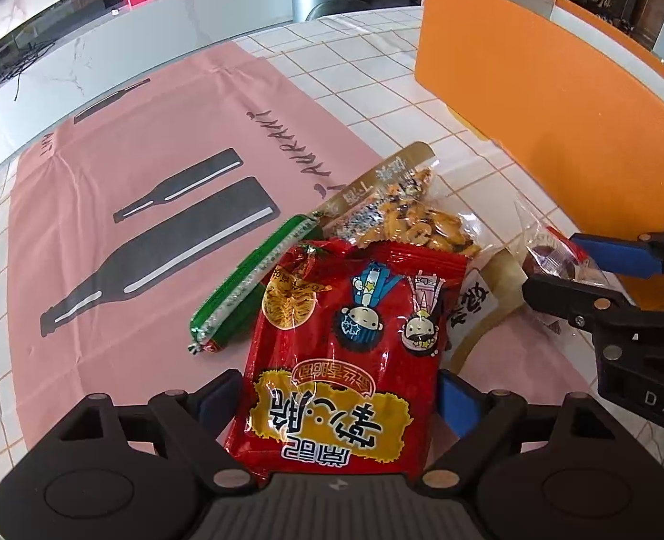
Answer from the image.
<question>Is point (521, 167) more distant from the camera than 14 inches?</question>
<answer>No</answer>
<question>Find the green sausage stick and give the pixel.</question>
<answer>(246, 282)</answer>
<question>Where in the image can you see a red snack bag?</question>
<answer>(341, 354)</answer>
